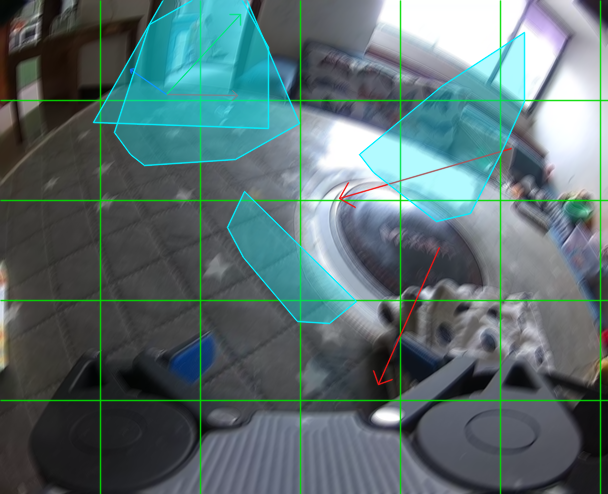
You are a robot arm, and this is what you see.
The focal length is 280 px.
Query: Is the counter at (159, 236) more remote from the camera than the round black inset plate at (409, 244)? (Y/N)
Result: N.
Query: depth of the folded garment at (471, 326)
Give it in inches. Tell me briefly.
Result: Roughly 8.0 in from the viewpoint.
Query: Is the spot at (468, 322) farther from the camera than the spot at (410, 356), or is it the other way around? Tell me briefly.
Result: That would be the spot at (468, 322).
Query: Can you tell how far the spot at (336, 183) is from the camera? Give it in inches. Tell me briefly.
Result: Around 13.7 in.
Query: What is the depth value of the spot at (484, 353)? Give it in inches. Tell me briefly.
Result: Around 7.6 in.
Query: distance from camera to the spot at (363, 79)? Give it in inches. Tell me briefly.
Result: 55.9 in.
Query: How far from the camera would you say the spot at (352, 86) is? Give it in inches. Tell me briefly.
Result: Looks like 56.4 in.
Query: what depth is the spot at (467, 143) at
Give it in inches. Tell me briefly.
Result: About 64.8 in.
